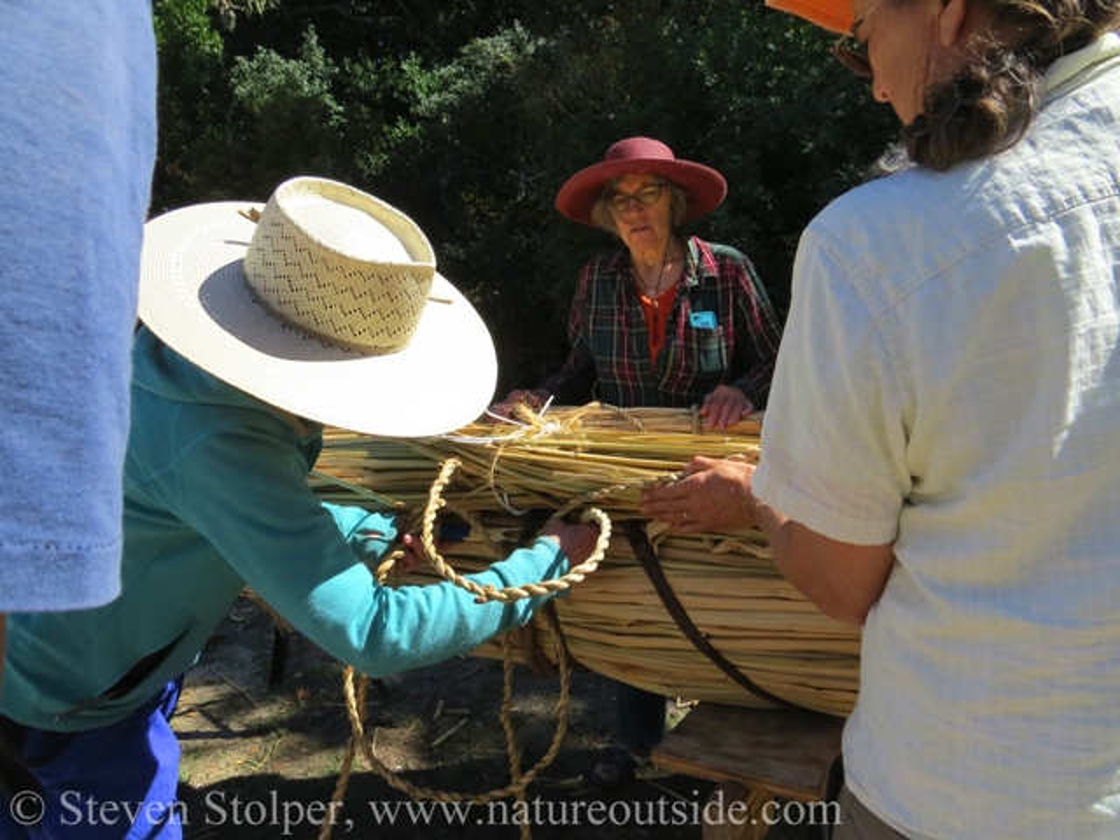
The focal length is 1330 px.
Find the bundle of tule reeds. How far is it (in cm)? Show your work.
Location: (616, 588)
Edges: (328, 431), (858, 672)
Apparent size = sqrt((858 - 328)**2 + (672 - 431)**2) = 582 px
Actual size ~ 89.3 cm
Distance from the camera = focal length * actual size / apparent size = 1330 * 89.3 / 582 = 204.1 cm
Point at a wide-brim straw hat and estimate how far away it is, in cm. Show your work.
Location: (319, 310)
Edges: (144, 237), (494, 380)
Apparent size = sqrt((494 - 144)**2 + (380 - 237)**2) = 378 px
Actual size ~ 47.5 cm
Distance from the camera = focal length * actual size / apparent size = 1330 * 47.5 / 378 = 167.1 cm
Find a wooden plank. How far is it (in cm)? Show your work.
Location: (755, 749)
Edges: (660, 742), (839, 753)
Apparent size = sqrt((839 - 660)**2 + (753 - 742)**2) = 179 px
Actual size ~ 26.8 cm
Distance from the camera = focal length * actual size / apparent size = 1330 * 26.8 / 179 = 199.1 cm
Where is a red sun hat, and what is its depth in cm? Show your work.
Location: (636, 163)
Edges: (560, 188), (721, 175)
Apparent size = sqrt((721 - 560)**2 + (188 - 175)**2) = 162 px
Actual size ~ 33.3 cm
Distance from the camera = focal length * actual size / apparent size = 1330 * 33.3 / 162 = 273.4 cm
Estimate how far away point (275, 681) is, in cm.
330.0
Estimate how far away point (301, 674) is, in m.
3.399
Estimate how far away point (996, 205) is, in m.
1.296
